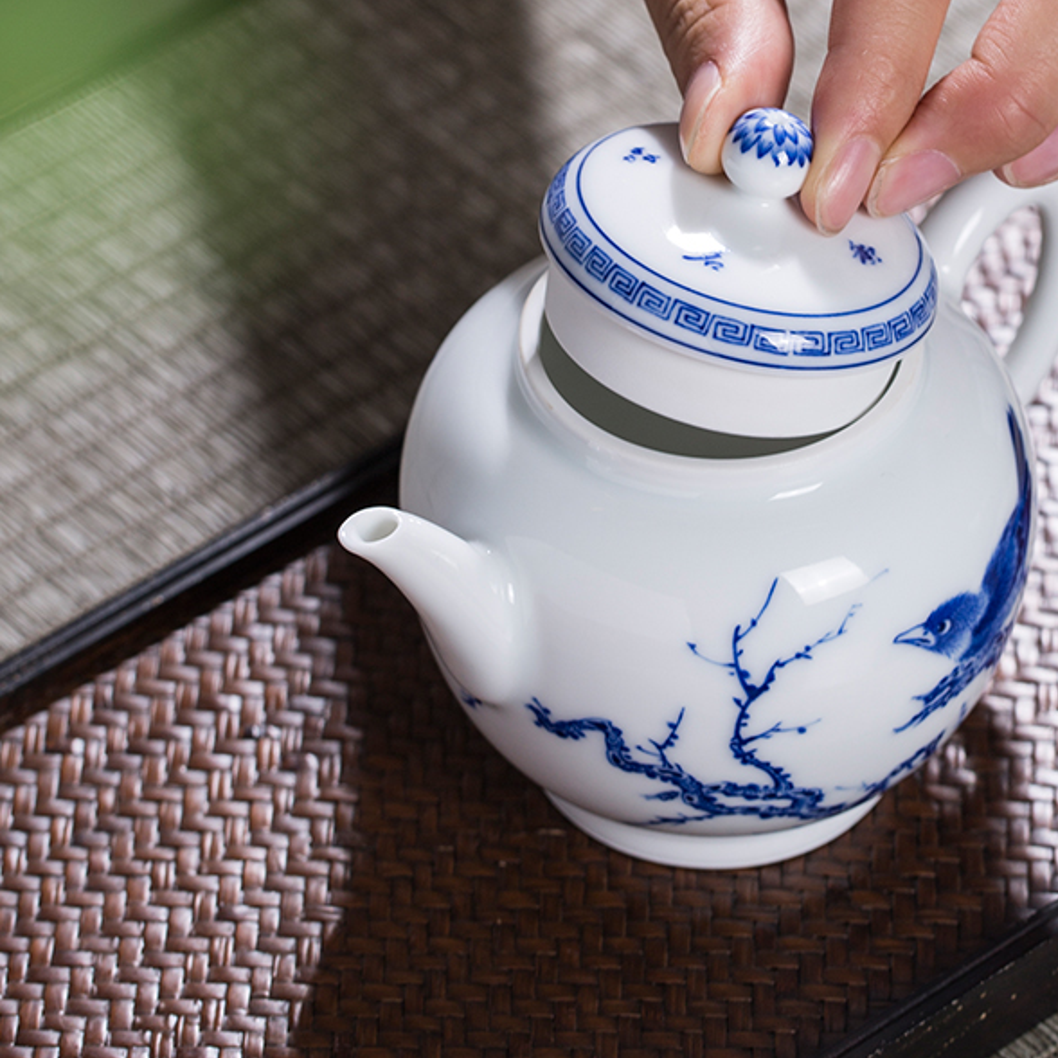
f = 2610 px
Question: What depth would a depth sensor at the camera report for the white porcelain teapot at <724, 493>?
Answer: 36.7 cm

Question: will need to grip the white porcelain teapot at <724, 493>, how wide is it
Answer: 8.9 cm

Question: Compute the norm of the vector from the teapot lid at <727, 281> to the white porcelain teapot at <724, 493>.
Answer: 3.3 cm

